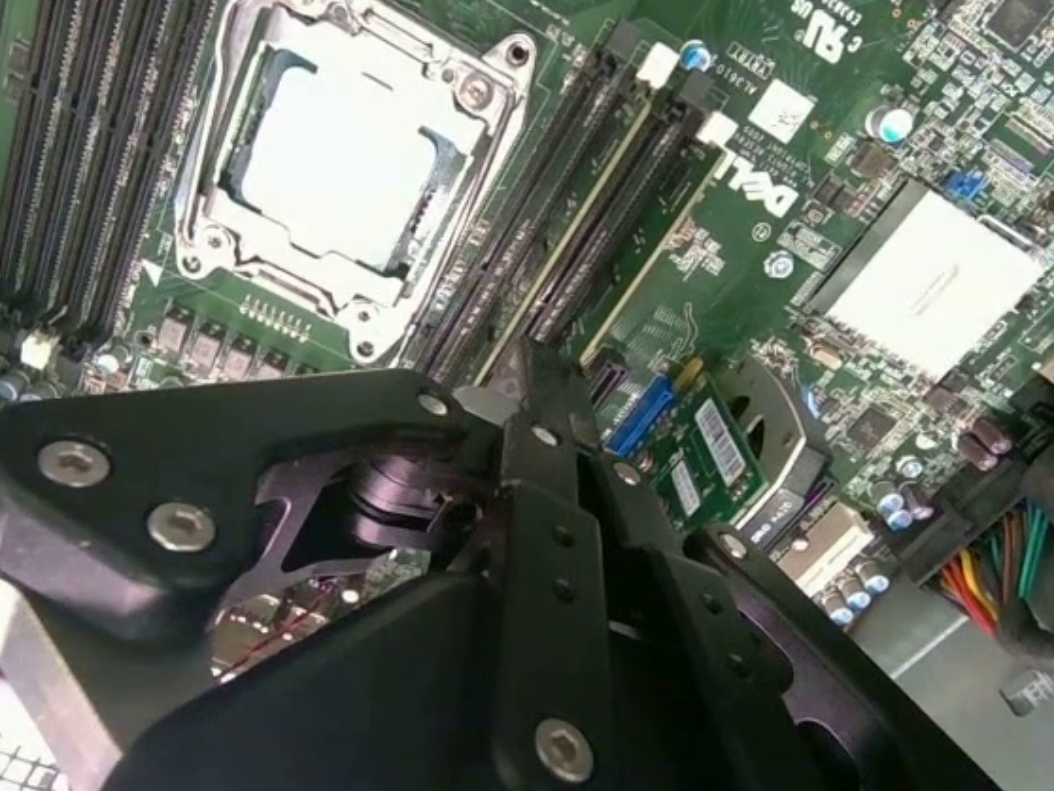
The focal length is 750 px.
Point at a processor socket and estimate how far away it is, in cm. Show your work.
Location: (354, 136)
Edges: (197, 125), (475, 208)
Apparent size = sqrt((475 - 197)^2 + (208 - 125)^2) = 290 px
Physical size: about 7.7 cm
Depth = focal length * physical size / apparent size = 750 * 7.7 / 290 = 19.9 cm
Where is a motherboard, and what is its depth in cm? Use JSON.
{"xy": [790, 202], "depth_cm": 20.5}
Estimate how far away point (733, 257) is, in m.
0.213
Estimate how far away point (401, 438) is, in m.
0.109
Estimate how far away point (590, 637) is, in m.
0.081
